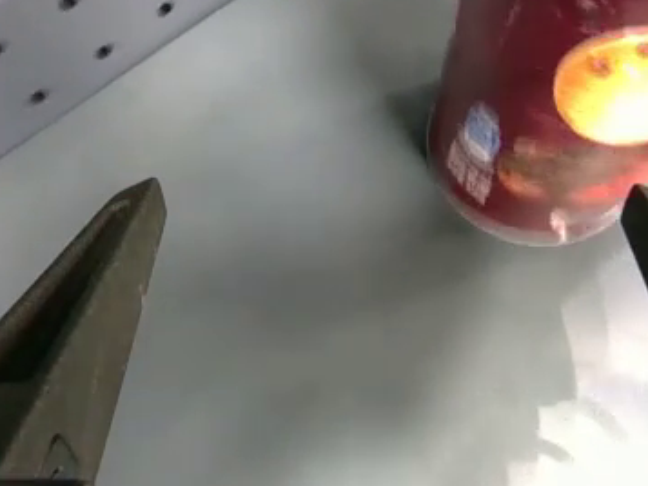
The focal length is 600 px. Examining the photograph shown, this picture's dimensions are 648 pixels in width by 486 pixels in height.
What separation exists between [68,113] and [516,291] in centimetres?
16.3

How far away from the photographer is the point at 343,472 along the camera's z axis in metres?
0.170

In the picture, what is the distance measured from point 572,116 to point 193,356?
0.127m

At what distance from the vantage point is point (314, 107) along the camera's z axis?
8.11 inches

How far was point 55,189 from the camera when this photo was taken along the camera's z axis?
205 mm

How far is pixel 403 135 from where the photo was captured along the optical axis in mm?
199

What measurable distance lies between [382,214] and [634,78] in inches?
4.06

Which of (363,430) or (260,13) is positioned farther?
(260,13)

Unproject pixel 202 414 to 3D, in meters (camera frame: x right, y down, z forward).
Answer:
(-0.035, 0.050, 0.178)

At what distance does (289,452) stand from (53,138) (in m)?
0.132

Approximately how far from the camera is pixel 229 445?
17.5 centimetres

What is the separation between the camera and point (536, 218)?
0.163 meters

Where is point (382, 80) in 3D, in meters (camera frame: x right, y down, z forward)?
(0.020, -0.056, 0.205)

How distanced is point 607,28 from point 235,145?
0.448 ft

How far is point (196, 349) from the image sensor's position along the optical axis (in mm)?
185

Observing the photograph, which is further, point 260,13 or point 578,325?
point 260,13

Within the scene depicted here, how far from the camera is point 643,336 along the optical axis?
174 mm

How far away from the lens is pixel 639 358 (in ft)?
0.566

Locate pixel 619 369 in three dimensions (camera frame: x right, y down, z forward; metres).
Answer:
(0.087, 0.037, 0.172)

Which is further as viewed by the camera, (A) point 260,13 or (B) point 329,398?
(A) point 260,13
